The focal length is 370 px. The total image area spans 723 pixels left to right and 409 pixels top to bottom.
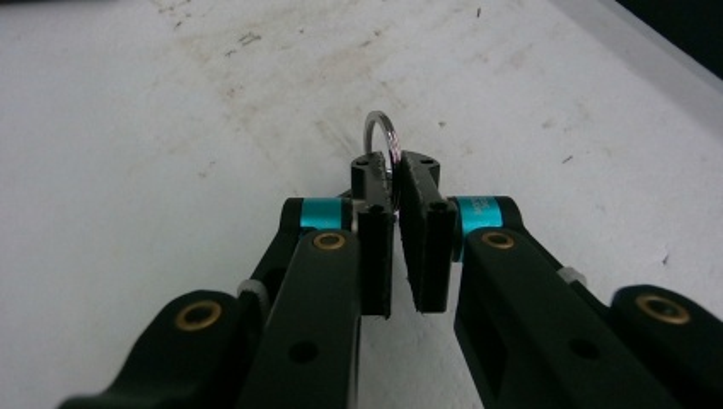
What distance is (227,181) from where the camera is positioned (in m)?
0.123

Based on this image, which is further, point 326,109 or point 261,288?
point 326,109

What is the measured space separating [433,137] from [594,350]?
0.300ft

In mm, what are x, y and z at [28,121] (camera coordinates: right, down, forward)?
(-120, -30, 132)

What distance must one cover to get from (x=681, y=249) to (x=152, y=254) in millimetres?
165

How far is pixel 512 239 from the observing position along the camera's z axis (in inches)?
2.92

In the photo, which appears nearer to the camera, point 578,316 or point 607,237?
point 578,316

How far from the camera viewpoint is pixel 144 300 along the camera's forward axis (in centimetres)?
10.9

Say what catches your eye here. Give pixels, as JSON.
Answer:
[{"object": "small metal ring", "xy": [381, 135]}]

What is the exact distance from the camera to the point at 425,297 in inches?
3.41

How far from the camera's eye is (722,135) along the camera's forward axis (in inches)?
5.16

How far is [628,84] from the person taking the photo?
0.140 metres

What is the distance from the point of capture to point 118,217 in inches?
4.67

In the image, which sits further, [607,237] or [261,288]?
[607,237]

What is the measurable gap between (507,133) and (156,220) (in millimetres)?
122

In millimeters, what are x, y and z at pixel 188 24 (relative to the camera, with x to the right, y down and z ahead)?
(-70, -74, 150)

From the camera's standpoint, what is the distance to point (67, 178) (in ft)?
0.407

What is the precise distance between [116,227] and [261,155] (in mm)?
51
